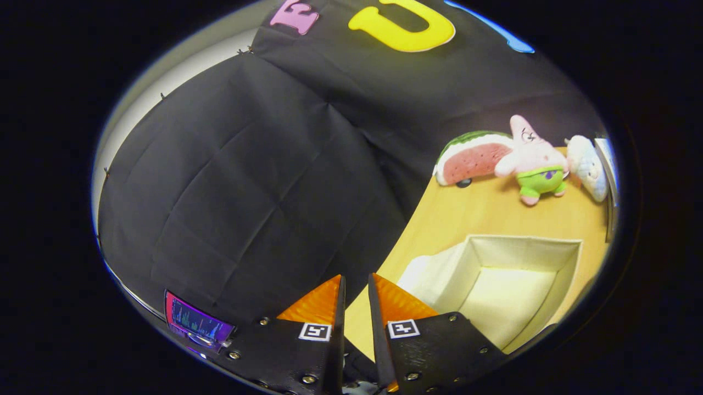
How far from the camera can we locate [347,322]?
44.8cm

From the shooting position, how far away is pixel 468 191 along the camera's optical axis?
1.573 ft

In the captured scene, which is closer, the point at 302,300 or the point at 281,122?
the point at 302,300

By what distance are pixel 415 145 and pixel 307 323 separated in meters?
0.800

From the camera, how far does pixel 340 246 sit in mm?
858

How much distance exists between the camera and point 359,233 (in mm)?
916

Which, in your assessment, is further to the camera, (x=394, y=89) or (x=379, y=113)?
(x=379, y=113)

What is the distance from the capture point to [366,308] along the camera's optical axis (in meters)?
0.454

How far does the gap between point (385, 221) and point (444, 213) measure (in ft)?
1.675

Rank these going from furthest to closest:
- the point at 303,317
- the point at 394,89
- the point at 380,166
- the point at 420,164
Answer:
the point at 380,166, the point at 420,164, the point at 394,89, the point at 303,317

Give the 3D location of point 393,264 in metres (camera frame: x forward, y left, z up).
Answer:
(0.523, -0.115, -0.213)

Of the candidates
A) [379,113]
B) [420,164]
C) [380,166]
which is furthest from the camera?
[380,166]

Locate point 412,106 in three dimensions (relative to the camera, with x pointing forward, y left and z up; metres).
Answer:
(0.550, -0.208, 0.416)

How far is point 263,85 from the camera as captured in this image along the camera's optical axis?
2.020 feet

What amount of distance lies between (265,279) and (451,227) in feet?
2.497

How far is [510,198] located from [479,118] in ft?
1.025

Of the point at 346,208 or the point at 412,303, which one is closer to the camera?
the point at 412,303

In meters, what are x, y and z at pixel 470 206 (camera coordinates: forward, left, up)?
(0.441, -0.324, -0.004)

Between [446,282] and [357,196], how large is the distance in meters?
0.726

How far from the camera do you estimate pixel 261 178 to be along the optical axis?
2.183ft

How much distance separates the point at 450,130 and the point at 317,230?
2.393 feet

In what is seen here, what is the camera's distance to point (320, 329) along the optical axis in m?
0.062

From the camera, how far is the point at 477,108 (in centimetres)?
39.0
